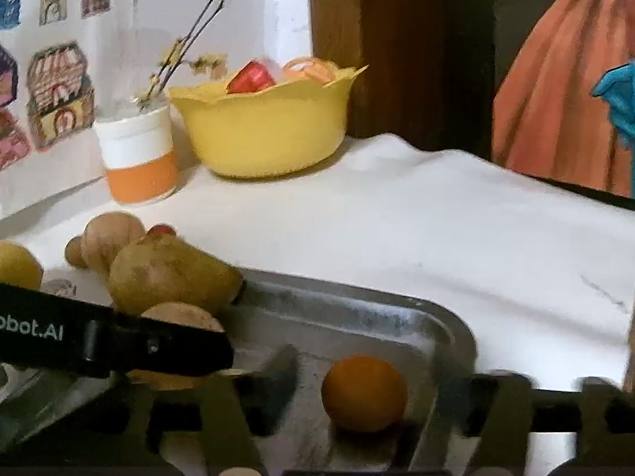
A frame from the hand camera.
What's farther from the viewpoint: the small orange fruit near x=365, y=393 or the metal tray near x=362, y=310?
metal tray

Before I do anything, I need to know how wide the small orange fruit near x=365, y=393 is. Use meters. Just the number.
0.030

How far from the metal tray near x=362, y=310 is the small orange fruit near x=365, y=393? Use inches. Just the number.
3.5

